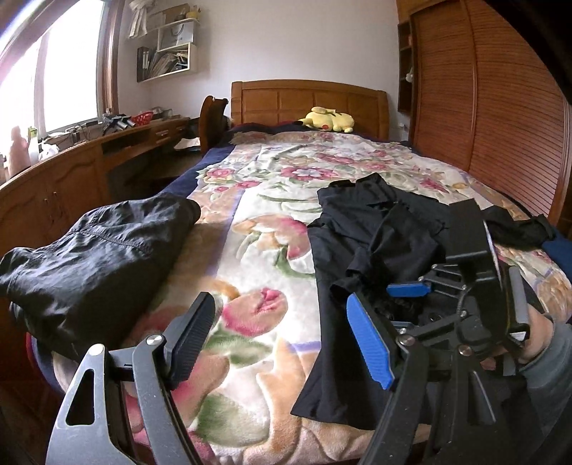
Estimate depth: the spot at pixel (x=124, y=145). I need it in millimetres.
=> 947 millimetres
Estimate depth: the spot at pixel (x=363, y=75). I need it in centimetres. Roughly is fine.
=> 147 centimetres
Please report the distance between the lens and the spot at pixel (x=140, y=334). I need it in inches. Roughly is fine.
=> 8 inches
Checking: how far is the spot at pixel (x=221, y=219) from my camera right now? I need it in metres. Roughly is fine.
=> 0.46 metres
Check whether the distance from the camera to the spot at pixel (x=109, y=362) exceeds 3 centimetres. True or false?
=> true
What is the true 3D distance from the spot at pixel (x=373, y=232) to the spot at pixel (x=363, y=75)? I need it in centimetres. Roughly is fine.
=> 191 centimetres
